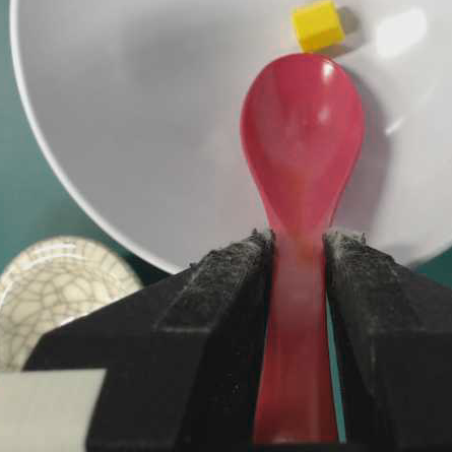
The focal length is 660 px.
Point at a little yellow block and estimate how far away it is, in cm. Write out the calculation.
Location: (319, 25)
Edges: (311, 3), (325, 49)
Size in the image = √((325 - 311)² + (49 - 3)²) = 48 px
Real size ≈ 1.5 cm
Depth = focal length × real size / size in the image = 660 × 1.5 / 48 = 20.6 cm
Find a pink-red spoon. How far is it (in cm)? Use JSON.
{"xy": [300, 157], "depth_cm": 18.9}
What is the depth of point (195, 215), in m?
0.19
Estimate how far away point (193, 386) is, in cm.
7.5
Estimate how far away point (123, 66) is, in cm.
20.5
